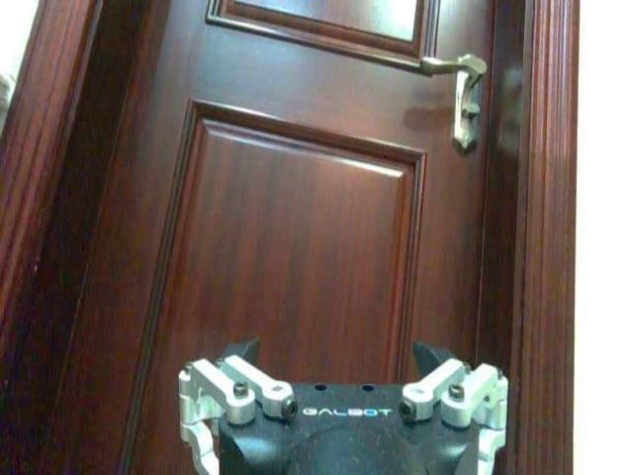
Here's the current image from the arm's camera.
### How far does the point at (153, 190) lie from the point of view of this shot? I need it in mm.
552

### What's the range from the camera to the point at (454, 329)? I need it in mm.
547

### What's the depth of the point at (30, 39) in this frame? I need it in mm.
457

### distance from the point at (30, 39) to the point at (598, 70)? I need it in mm.
886

### How far are the point at (605, 28) and the point at (454, 329) from each other? I need it in mm.
460

### How far does the camera sit from the point at (598, 70)? I need it in mm.
527

### Distance between the point at (176, 148) and the point at (125, 290) please
I need it in mm.
202

